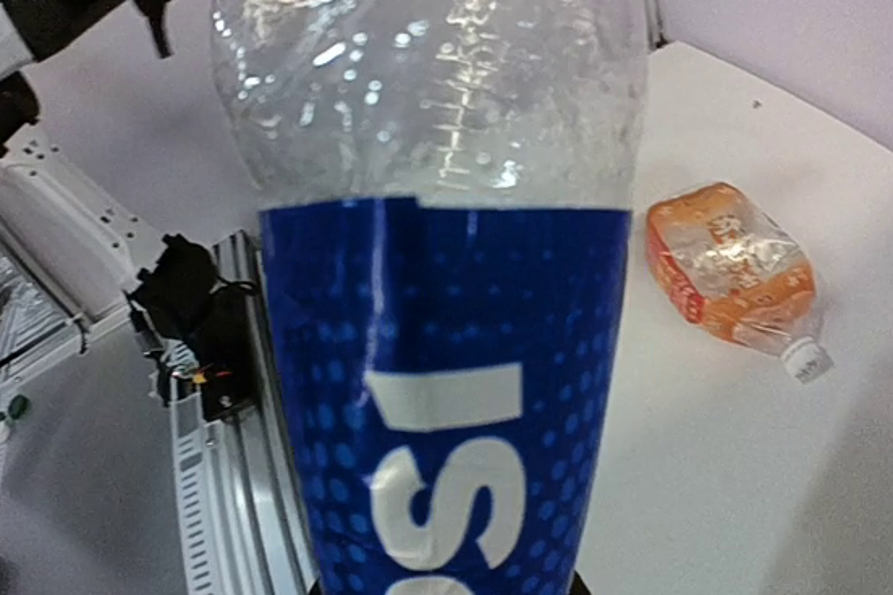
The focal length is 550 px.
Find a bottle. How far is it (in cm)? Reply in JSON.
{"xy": [431, 13], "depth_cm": 5.3}
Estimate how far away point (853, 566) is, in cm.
25.1
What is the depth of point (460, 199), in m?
0.05
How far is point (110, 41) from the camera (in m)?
0.57
